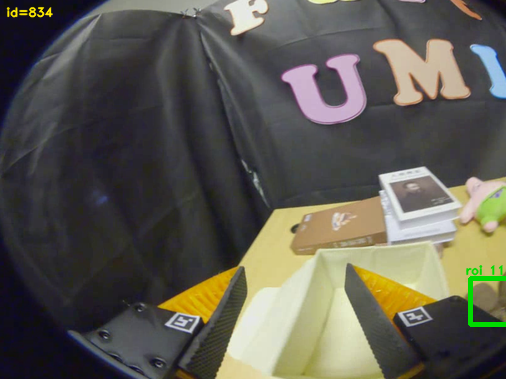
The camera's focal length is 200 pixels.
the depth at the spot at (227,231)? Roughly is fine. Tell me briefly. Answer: Depth: 86 cm.
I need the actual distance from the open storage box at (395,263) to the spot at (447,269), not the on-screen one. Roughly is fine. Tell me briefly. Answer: About 18 cm.
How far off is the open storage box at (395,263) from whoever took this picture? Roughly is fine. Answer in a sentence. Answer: It's roughly 26 cm from the lens.
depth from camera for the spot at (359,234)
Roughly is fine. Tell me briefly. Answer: Around 43 cm.
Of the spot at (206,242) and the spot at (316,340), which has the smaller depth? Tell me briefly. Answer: the spot at (316,340)
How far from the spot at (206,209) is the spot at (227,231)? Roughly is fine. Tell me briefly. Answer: Straight line: 14 cm.
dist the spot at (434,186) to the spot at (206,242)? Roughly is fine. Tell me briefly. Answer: ~82 cm
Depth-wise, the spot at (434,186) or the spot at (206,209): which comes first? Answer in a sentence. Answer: Pretty sure it's the spot at (434,186).
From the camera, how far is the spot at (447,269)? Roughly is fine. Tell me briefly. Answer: Estimated at 25 cm.
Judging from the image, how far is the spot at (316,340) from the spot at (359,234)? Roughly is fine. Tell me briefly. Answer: ~30 cm
